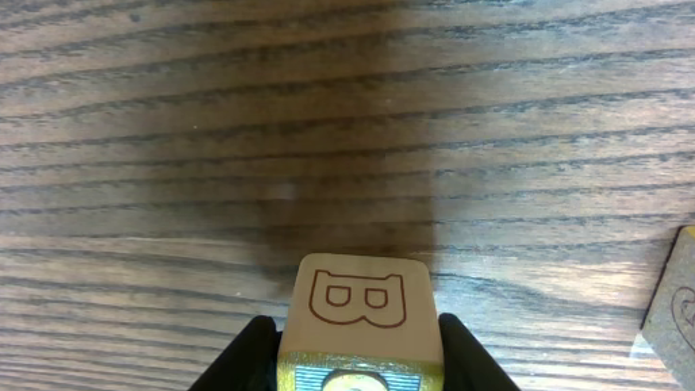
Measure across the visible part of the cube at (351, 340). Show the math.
Physical size ≈ 2.8 cm
Opposite edges: (281, 340), (440, 340)
Size in the image = 440 - 281 = 159 px
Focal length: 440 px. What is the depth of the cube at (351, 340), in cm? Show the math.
Distance = focal length × physical size / size in the image = 440 × 2.8 / 159 = 7.7 cm
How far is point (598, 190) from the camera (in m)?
0.092
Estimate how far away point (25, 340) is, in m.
0.121
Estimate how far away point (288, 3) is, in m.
0.081
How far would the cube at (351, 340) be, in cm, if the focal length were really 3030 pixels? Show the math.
Distance = focal length × physical size / size in the image = 3030 × 2.8 / 159 = 53.4 cm
